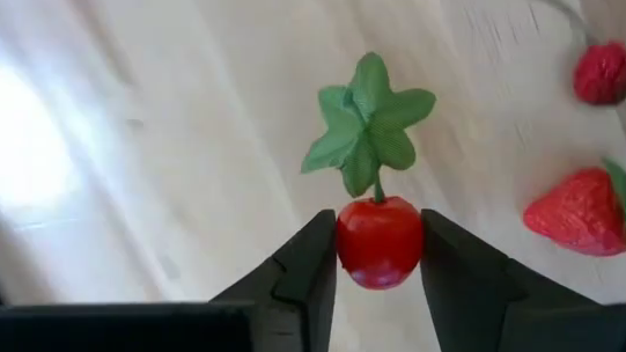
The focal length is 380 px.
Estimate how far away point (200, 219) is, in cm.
18.3
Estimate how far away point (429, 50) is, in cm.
14.6
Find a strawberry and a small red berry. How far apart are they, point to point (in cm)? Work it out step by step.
Strawberry: pixel (593, 213), depth ≈ 12.6 cm
Small red berry: pixel (605, 73), depth ≈ 12.2 cm
Difference across the image ≈ 4.7 cm
Depth difference = 12.6 - 12.2 = 0.4 cm
Distance = √(difference across the image² + depth difference²) = √(4.7² + 0.4²) = 4.7 cm
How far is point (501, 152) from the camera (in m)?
0.15
